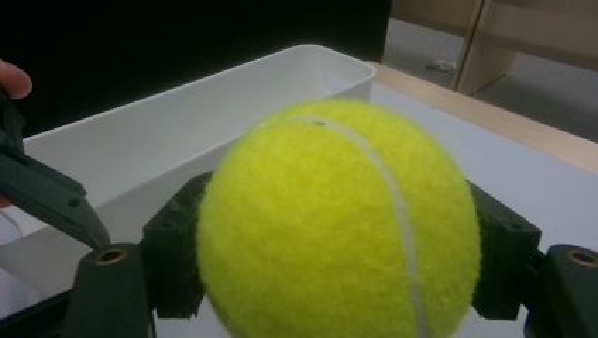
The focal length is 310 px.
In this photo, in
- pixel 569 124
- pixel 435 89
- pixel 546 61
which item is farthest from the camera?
pixel 546 61

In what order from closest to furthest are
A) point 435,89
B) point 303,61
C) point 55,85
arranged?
point 303,61, point 435,89, point 55,85

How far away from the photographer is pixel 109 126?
0.223m

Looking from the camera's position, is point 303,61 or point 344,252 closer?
point 344,252

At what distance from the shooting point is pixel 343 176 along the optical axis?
0.148ft

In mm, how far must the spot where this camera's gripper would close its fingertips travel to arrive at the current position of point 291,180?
68

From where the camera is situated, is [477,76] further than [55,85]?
Yes

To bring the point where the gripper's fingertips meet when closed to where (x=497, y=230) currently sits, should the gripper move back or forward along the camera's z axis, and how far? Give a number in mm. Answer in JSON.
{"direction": "back", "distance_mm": 44}

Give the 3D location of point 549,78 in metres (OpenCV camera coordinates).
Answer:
(1.490, -0.539, 1.807)

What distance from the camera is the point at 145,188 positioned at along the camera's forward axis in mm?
166

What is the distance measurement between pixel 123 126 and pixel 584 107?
2.102m

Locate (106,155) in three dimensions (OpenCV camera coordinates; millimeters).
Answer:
(-146, -10, 231)

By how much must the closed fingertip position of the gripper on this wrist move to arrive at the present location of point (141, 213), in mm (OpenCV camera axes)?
(-97, 18, 59)

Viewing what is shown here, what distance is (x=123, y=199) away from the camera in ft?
0.526

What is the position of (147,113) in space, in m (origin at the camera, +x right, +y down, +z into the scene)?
(-0.117, -0.043, 0.237)

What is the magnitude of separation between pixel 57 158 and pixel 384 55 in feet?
7.339

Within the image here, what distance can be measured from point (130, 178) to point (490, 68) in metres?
1.935

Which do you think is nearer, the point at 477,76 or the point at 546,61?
the point at 477,76

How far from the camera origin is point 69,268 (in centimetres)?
16.0

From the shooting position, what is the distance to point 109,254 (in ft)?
0.195

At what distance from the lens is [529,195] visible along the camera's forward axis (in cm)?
27.4

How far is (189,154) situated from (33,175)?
0.184 meters

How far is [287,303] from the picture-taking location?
44 millimetres

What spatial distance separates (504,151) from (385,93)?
0.537 ft

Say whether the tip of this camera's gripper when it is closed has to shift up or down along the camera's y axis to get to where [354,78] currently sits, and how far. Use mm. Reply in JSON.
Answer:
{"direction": "up", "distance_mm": 89}

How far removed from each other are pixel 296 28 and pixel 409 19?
74.2cm

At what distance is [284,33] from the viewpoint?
4.259 ft
